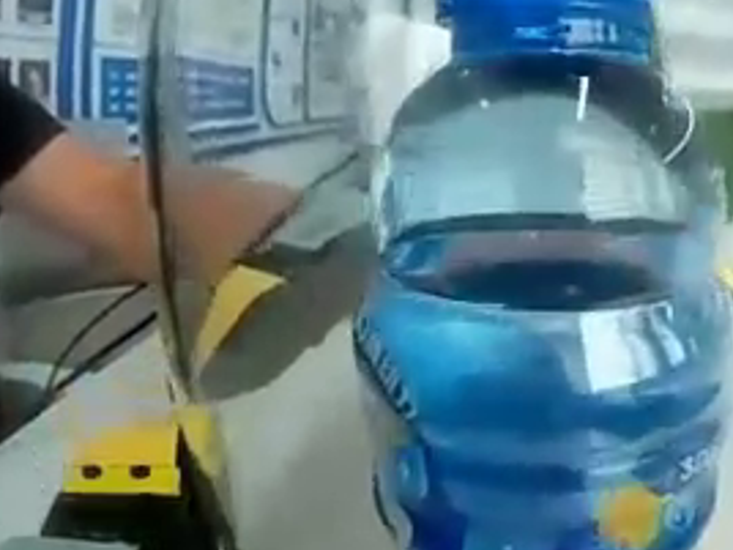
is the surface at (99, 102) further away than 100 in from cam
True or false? False.
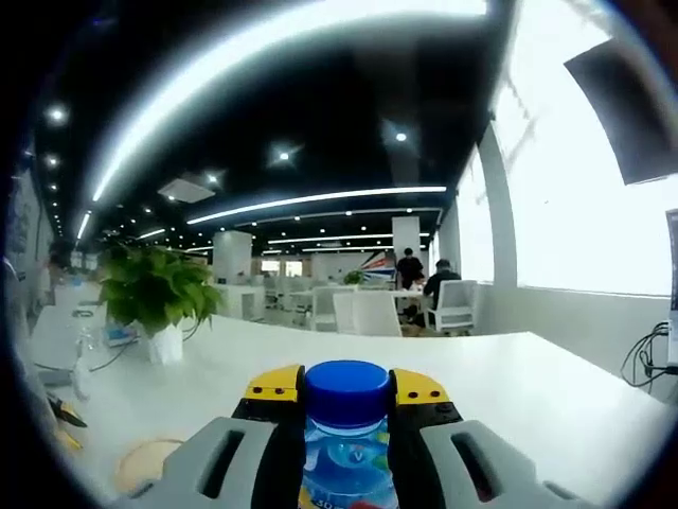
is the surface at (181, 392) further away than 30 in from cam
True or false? False.
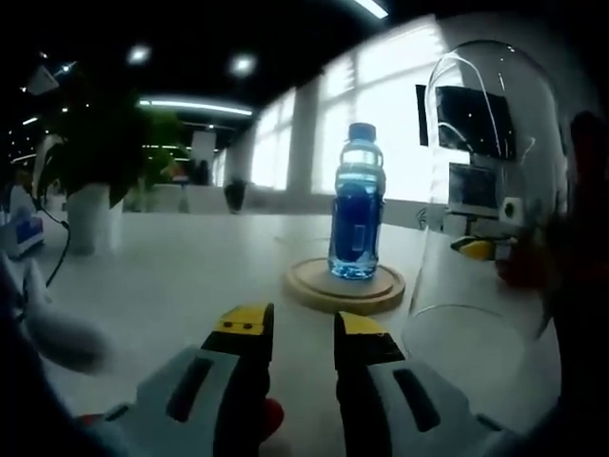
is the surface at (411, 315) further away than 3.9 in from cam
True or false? True.
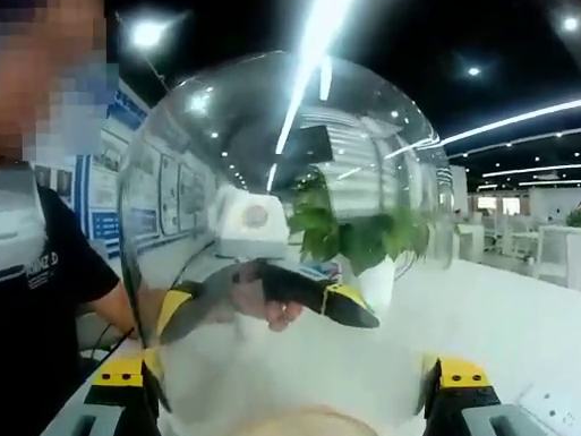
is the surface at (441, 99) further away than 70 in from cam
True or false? True.
